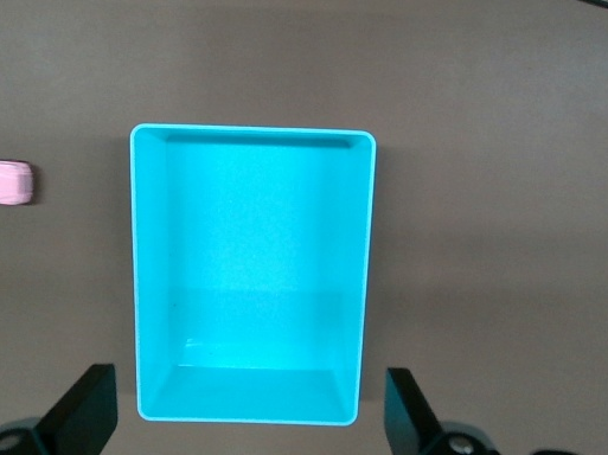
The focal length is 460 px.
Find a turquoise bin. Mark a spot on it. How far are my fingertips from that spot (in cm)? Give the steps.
Where the fingertips would meet: pixel (254, 377), depth ≈ 16.4 cm
Turquoise bin: pixel (251, 217), depth ≈ 56.0 cm
Ahead = object depth - fingertip depth = 56.0 - 16.4 = 39.6 cm
Right of the fingertips ≈ -3.0 cm
Down from the fingertips ≈ -5.1 cm
Straight-line distance = sqrt(ahead^2 + right^2 + down^2) = sqrt(39.6^2 + (-3.0)^2 + (-5.1)^2) = 40.0 cm
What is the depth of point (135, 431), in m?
0.61
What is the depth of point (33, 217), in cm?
56.2
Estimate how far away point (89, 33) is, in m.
0.53
